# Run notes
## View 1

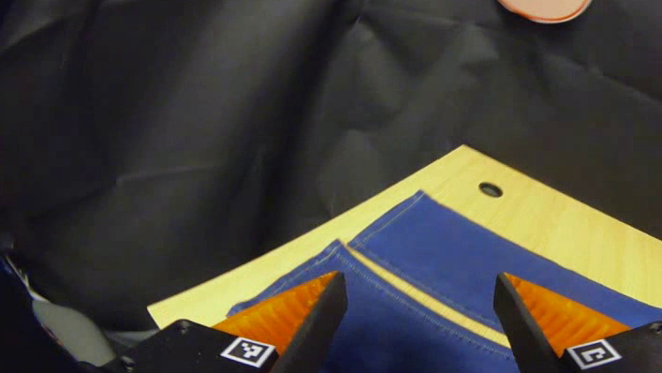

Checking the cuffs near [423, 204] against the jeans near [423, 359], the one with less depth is the jeans.
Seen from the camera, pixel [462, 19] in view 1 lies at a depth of 53.5 cm.
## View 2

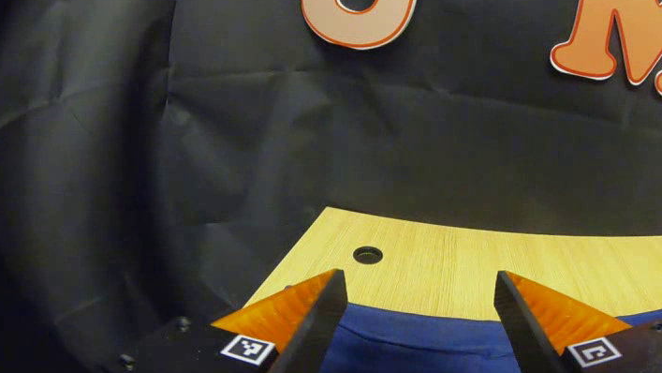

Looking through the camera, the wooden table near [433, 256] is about 54.1 cm away.
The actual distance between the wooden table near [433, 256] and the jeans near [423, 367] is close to 27.1 cm.
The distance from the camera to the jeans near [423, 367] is 31.5 cm.
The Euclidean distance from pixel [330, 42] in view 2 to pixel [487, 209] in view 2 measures 47.5 cm.
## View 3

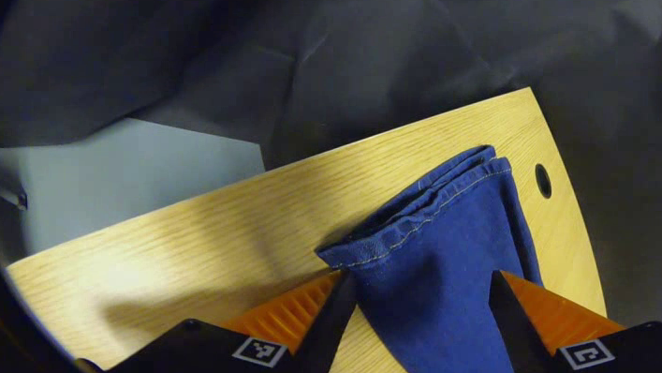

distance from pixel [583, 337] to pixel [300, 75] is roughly 69.4 cm
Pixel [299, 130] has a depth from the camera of 81.2 cm.
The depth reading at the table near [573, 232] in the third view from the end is 43.8 cm.
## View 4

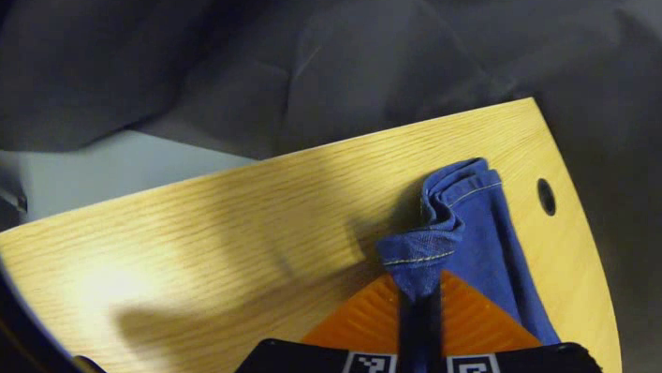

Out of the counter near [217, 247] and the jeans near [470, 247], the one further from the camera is the jeans.
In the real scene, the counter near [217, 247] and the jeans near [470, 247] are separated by 17.4 cm, point to point.
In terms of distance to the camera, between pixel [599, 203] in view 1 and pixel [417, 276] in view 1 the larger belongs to pixel [599, 203] in view 1.
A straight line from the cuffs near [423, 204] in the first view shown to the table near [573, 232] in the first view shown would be 31.6 cm long.
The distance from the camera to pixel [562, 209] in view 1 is 49.8 cm.
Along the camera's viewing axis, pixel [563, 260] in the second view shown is 46.8 cm out.
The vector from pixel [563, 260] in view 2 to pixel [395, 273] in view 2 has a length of 35.6 cm.
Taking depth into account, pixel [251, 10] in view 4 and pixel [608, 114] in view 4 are 59.8 cm apart.
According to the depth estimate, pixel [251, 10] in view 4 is 40.0 cm from the camera.
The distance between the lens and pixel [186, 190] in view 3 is 87.7 cm.
